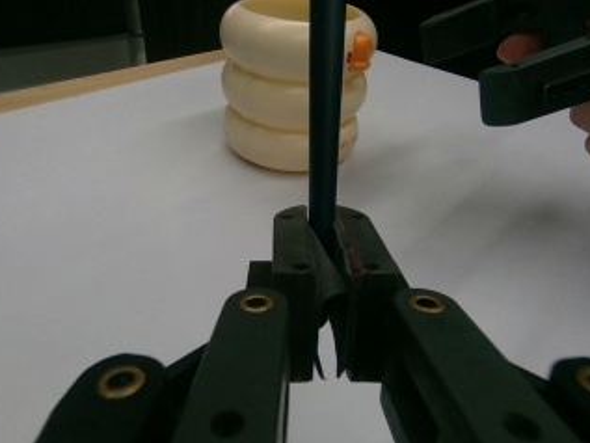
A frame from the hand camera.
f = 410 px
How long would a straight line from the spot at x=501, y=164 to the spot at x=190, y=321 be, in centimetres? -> I'd say 27.9 centimetres.
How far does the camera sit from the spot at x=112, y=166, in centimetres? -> Estimated at 27.6 centimetres.
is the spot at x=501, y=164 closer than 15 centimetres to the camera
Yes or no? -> no
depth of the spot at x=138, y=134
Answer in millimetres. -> Roughly 315 millimetres from the viewpoint.
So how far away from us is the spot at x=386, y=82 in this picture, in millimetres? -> Maybe 466 millimetres.
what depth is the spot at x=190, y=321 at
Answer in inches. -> Roughly 7.1 inches.
